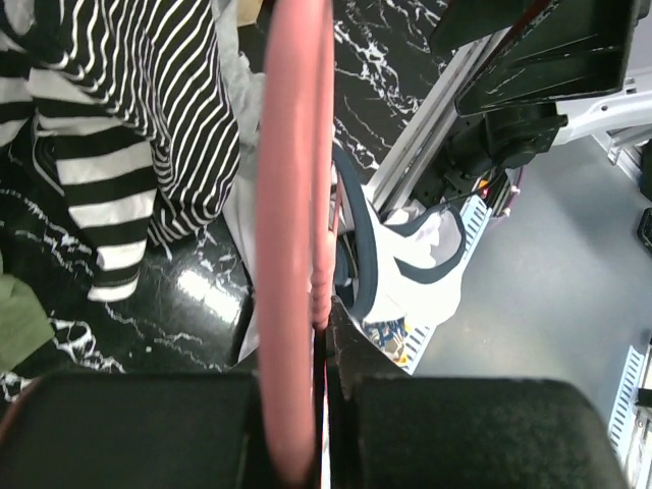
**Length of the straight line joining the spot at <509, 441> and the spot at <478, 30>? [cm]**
around 32 centimetres

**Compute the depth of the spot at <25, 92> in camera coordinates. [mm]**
around 289 millimetres

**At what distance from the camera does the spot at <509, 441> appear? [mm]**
around 30 millimetres

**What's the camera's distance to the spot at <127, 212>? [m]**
around 0.32 metres

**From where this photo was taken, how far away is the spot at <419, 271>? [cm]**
around 37 centimetres

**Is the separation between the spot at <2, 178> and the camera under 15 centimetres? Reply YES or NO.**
NO

